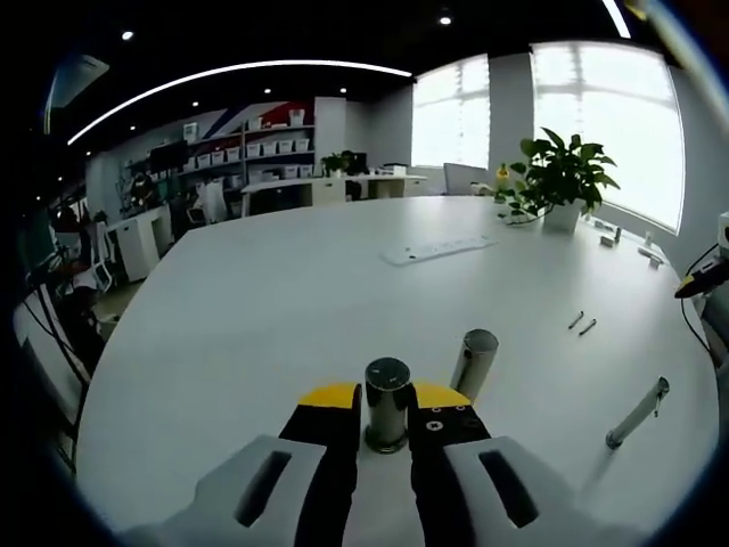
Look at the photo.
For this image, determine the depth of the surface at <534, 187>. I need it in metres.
0.63 m
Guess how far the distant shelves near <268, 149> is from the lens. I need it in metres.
4.04 m
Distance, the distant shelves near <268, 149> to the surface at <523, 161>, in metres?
4.52 m
